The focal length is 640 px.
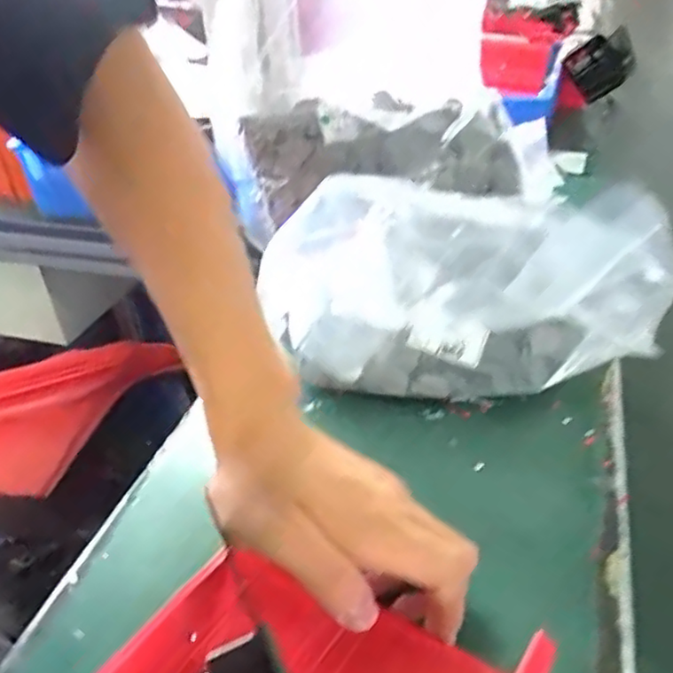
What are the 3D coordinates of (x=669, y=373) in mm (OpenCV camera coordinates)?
(836, 95, 1602)

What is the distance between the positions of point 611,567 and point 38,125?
35.1 centimetres

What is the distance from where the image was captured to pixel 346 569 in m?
0.262

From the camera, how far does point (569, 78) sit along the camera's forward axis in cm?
83.4

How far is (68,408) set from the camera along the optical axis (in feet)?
3.481

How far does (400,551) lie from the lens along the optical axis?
26.9cm

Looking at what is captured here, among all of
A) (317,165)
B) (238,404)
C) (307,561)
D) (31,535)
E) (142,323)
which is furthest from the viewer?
(142,323)

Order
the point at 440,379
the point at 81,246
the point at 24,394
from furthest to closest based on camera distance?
the point at 24,394, the point at 81,246, the point at 440,379

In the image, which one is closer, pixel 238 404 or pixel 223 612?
pixel 223 612

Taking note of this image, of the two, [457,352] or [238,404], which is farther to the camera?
[457,352]

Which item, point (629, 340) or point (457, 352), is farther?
point (457, 352)

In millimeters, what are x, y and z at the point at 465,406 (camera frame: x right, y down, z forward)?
(88, 48, 430)

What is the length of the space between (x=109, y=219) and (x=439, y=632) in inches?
10.46

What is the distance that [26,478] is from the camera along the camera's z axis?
3.270ft

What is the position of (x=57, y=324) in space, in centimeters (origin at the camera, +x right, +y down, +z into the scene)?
(-39.0, -1.6, 89.6)

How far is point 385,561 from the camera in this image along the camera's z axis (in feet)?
0.879

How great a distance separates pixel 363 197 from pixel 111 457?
83.2 centimetres

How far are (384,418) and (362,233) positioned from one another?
126 mm

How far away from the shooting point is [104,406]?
1.075m

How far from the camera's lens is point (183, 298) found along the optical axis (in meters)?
0.341

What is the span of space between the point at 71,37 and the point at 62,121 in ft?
0.124

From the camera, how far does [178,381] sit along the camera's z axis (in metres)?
1.095

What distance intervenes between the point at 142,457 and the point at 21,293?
32.3cm
